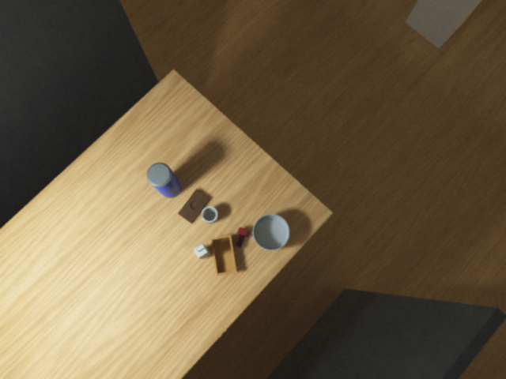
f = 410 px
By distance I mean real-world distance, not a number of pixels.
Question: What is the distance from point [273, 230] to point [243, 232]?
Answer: 7.2 cm

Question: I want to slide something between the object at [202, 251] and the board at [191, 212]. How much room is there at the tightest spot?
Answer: 6.1 cm

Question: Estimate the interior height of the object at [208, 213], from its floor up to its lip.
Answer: 3.3 cm

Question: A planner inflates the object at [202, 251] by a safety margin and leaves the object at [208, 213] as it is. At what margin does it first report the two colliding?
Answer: 5.0 cm

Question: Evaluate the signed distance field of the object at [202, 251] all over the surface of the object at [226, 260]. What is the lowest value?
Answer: 0.6 cm

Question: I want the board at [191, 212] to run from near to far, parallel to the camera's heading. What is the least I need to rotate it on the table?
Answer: 35°

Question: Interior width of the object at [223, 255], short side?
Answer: 3.9 cm

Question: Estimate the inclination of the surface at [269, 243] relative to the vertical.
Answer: 89°

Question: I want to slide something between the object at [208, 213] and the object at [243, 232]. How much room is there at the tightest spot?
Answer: 5.5 cm

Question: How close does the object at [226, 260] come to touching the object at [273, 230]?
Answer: 5.1 cm

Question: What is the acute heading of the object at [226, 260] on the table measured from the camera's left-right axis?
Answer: 80°

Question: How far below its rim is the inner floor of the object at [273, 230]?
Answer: 3.9 cm

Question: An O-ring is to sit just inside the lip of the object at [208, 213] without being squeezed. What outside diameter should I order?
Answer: 3.0 cm

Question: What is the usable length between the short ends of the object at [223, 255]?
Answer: 7.7 cm

